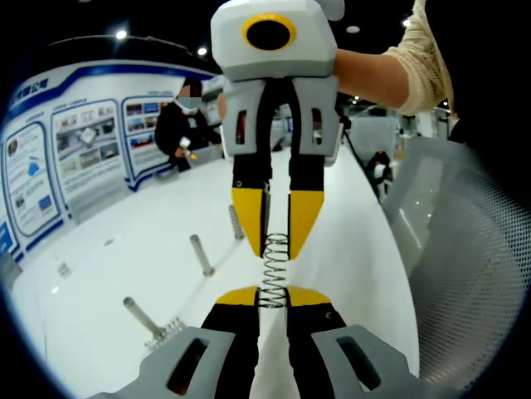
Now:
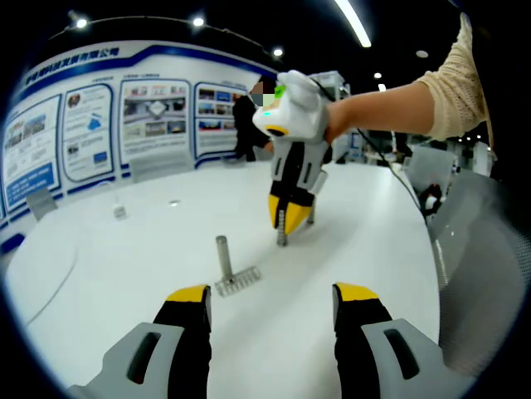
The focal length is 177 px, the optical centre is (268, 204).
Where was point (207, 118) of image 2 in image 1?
[137, 134]
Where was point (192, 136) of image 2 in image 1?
[126, 157]
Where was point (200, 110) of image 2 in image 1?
[129, 127]
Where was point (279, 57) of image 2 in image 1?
[203, 56]
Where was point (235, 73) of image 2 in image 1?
[160, 81]
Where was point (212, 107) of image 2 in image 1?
[141, 121]
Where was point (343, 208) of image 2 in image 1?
[279, 206]
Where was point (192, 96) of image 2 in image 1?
[120, 115]
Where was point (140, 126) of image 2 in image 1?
[75, 159]
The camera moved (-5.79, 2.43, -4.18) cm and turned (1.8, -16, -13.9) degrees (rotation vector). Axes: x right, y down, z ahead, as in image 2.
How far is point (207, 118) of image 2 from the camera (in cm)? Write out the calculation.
Same point in image 1: (137, 134)
Lens distortion: too large to triangulate
Depth ≈ 214.0 cm
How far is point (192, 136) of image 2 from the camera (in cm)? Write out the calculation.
Same point in image 1: (126, 157)
Lens distortion: too large to triangulate
Depth ≈ 205.1 cm
